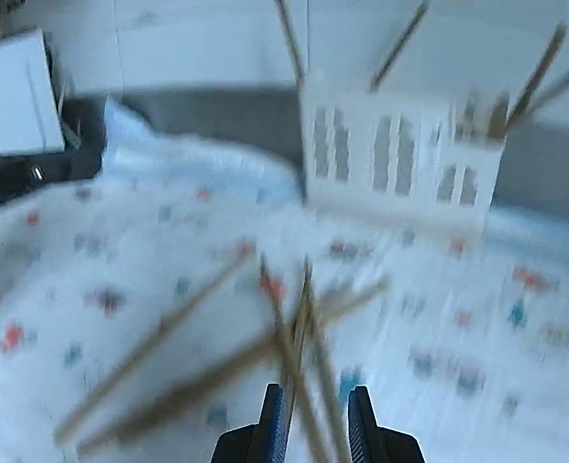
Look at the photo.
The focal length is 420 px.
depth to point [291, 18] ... 469 mm.
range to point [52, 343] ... 300 mm.
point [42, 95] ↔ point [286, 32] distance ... 415 mm.
